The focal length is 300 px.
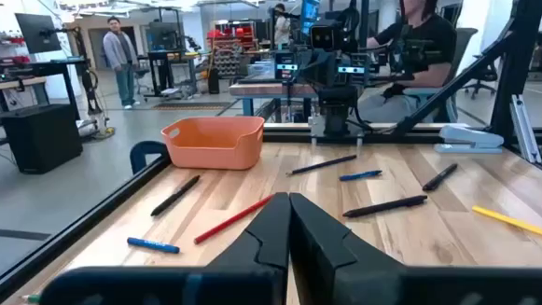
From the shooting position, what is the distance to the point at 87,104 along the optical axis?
156.98 inches

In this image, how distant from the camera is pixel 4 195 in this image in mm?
2419

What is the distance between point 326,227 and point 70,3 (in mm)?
5600

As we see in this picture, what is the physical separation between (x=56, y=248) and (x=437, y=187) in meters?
0.575

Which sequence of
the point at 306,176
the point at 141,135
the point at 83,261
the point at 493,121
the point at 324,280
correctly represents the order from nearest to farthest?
the point at 324,280 < the point at 83,261 < the point at 306,176 < the point at 493,121 < the point at 141,135

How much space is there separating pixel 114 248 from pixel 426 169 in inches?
21.42

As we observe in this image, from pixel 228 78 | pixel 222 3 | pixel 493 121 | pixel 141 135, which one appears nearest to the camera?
pixel 493 121

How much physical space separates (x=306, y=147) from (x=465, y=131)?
13.32 inches

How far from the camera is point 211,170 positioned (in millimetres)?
617

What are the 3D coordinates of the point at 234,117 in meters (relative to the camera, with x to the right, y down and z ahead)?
(-0.084, -0.081, 0.696)

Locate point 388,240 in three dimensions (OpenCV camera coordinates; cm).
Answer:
(14.9, 11.1, 38.4)

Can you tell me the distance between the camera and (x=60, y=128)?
3.005 metres

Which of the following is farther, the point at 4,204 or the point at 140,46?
the point at 140,46

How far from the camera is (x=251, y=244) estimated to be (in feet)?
0.219

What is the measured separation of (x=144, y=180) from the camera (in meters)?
0.570

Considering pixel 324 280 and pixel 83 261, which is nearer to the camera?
pixel 324 280

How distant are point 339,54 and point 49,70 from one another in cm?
403.9

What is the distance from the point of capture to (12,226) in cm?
199.6

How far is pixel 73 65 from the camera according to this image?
3.802m

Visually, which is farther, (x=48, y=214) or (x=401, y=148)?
(x=48, y=214)

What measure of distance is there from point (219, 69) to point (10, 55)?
274.8cm

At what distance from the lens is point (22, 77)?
319.9 centimetres

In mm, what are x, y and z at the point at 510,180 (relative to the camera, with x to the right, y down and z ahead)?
(408, 48, 518)
